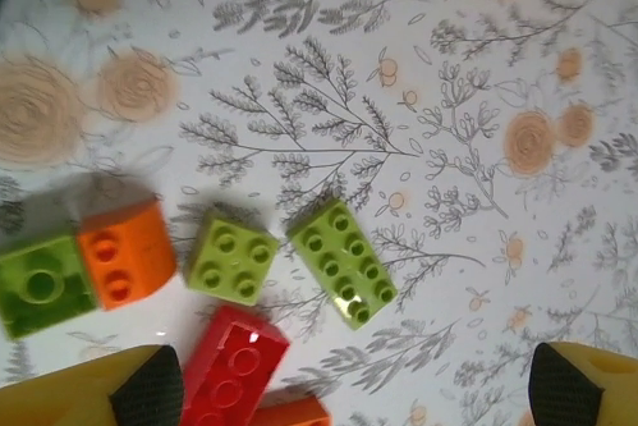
Input: Which of the two gets the smaller horizontal pixel coordinate, the oblong green lego at pixel [36, 283] or the light green lego at pixel [331, 244]?
A) the oblong green lego
B) the light green lego
Output: A) the oblong green lego
Input: To move the oblong green lego at pixel [36, 283] off the picture by the shortest route, should it be slid right or left?
A) left
B) right
Output: A) left
Input: After trading the spots of the orange lego at pixel [129, 257] and the light green lego at pixel [331, 244], which way would the orange lego at pixel [129, 257] have moved in the picture, right or left?
A) left
B) right
Output: B) right
Input: Which border of the image, right or left, is nearer to the orange lego at pixel [129, 257]?
A) right
B) left
Output: B) left
